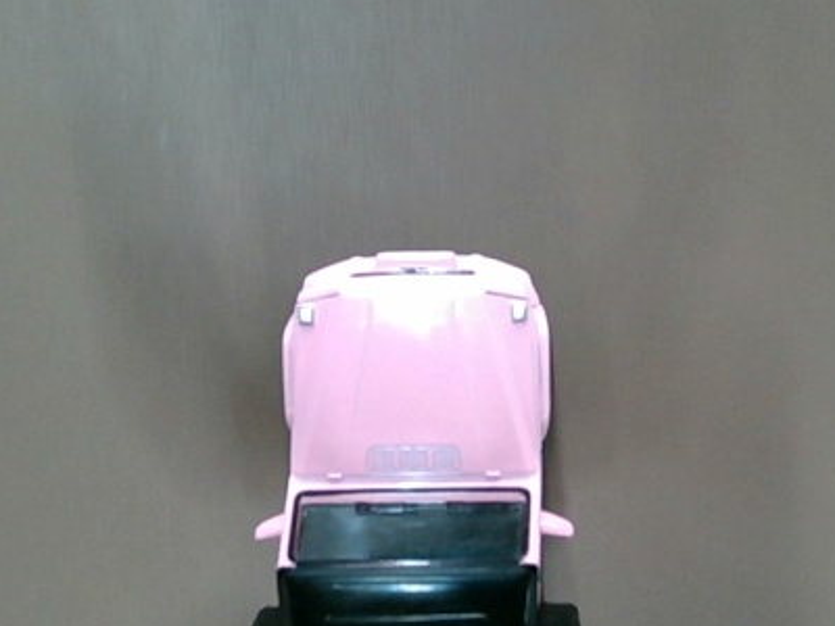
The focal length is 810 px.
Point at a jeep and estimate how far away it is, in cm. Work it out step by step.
Position in the image: (416, 399)
Endpoints: (280, 543), (539, 543)
Apparent size = 539 - 280 = 259 px
Physical size ≈ 4.4 cm
Distance = focal length × physical size / apparent size = 810 × 4.4 / 259 = 13.8 cm
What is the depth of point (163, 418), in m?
0.17
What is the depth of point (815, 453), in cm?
18.9
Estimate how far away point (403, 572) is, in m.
0.13
